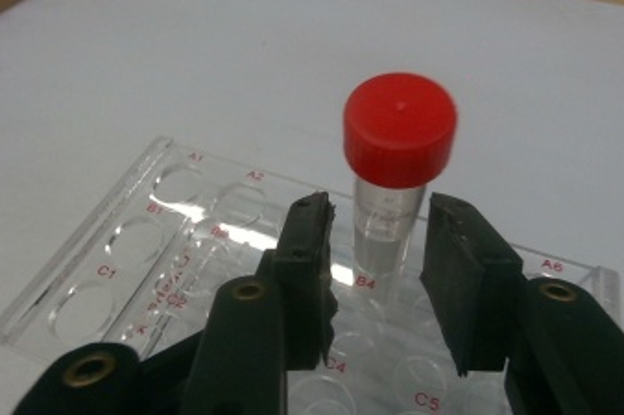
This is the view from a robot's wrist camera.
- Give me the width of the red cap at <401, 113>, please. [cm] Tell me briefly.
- Roughly 1.9 cm.
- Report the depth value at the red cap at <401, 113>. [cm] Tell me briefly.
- Roughly 7.1 cm from the viewpoint.
